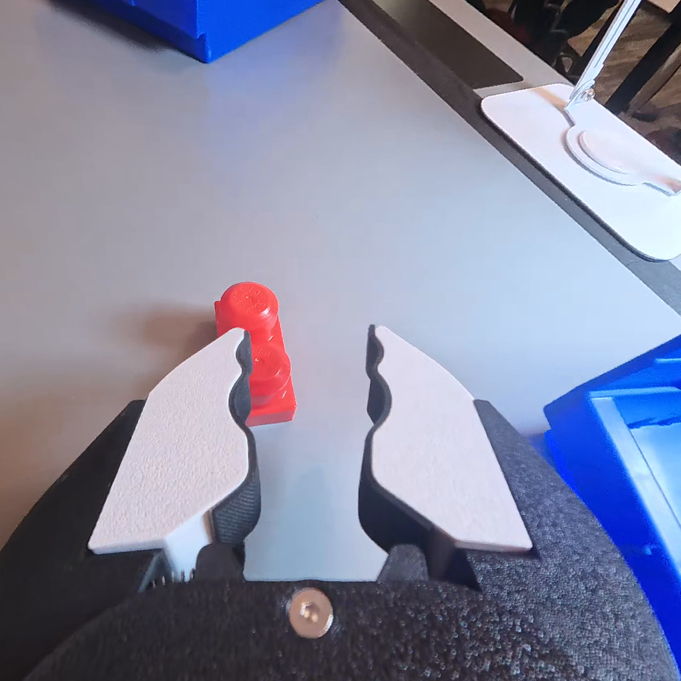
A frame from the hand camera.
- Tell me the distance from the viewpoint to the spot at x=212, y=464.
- 7.3 cm
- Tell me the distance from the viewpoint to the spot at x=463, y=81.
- 41.2 cm
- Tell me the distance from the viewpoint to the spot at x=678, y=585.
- 13.7 cm
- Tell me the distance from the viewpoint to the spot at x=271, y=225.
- 24.5 cm
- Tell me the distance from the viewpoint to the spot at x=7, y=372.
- 15.8 cm
